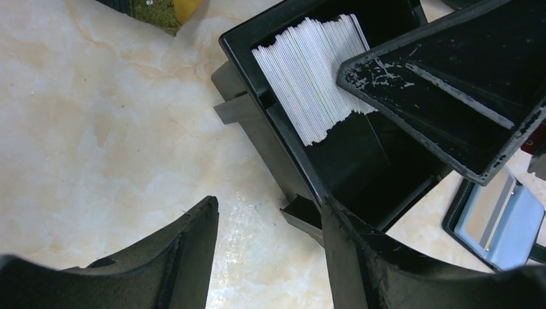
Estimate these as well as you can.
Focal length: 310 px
I wonder if point [422, 40] is further away from the camera than point [413, 226]. No
Of the two, point [368, 296] and point [316, 89], which one is farther back? Tell me briefly. My answer is point [316, 89].
Find the depth of point [318, 252]. Give it in m. Tell me briefly. Estimated at 0.256 meters.
So how far away from us is point [191, 136] in this picture in m? Tell me briefly. Approximately 0.207 meters.
I need to know: is point [432, 157] over 0.1 meters from the camera? Yes
